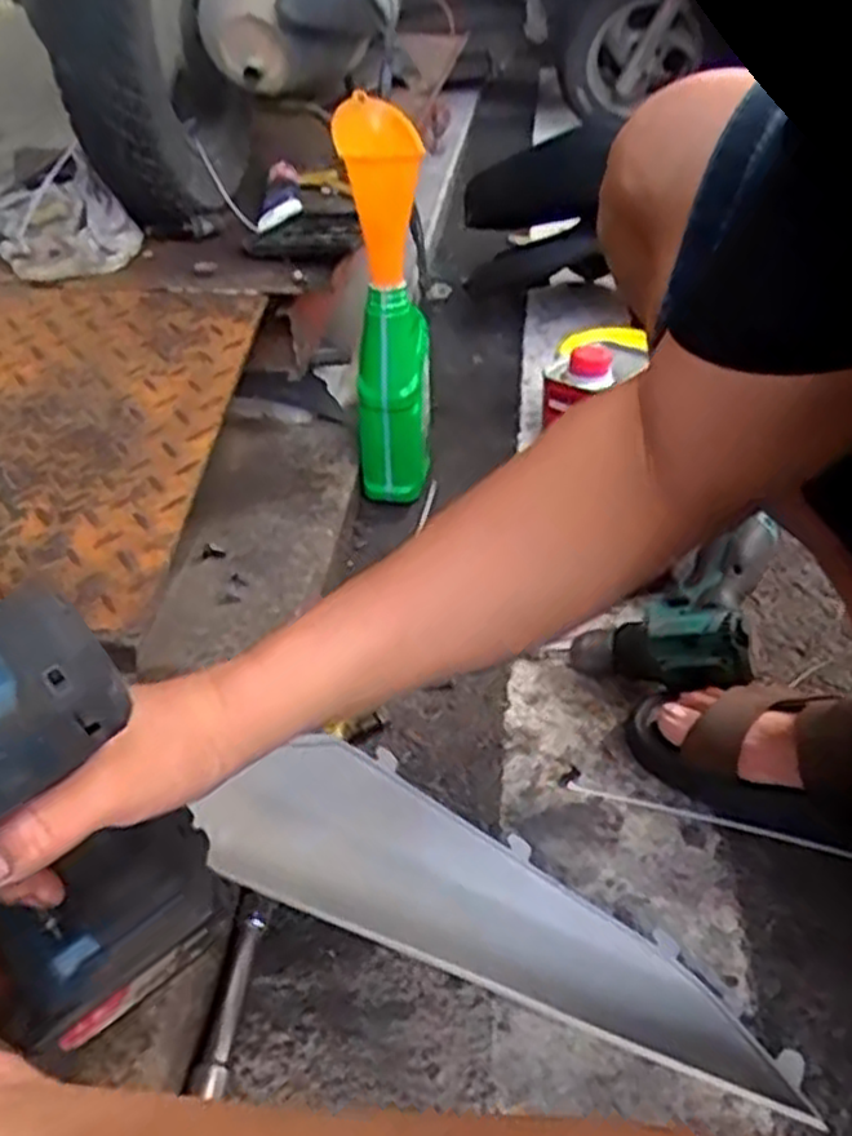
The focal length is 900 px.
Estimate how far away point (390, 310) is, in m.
0.843
